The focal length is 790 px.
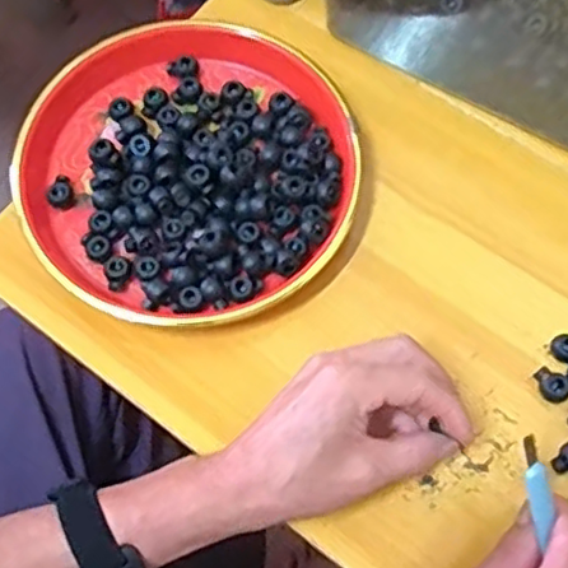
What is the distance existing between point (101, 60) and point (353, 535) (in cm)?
35.0

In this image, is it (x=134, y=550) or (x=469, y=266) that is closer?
(x=134, y=550)

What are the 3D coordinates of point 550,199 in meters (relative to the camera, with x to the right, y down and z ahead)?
(0.176, -0.056, 0.540)

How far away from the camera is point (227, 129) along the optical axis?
530 millimetres

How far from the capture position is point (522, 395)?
1.585 feet

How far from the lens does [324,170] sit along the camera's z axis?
0.514 metres

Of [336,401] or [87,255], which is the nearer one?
[336,401]

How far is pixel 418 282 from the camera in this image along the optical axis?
20.13 inches

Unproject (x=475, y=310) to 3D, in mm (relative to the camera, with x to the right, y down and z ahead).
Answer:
(120, 17, 507)

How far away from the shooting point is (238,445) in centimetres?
41.7

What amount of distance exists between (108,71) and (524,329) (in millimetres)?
323

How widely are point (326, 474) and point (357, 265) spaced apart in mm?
155

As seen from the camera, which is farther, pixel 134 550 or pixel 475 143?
pixel 475 143

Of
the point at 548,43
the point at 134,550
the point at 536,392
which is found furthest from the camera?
the point at 548,43

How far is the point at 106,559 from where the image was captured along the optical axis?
381 millimetres

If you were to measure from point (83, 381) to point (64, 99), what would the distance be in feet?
0.745

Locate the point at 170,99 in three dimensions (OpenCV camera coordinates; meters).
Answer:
(-0.078, -0.126, 0.539)

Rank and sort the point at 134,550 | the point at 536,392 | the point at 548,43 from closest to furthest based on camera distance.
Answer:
the point at 134,550
the point at 536,392
the point at 548,43

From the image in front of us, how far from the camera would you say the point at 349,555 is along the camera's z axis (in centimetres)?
44.7

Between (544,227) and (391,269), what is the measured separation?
11.1 centimetres

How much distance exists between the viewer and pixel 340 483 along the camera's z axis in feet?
1.332

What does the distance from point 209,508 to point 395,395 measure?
4.33 inches

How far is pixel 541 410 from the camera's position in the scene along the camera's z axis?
18.89 inches
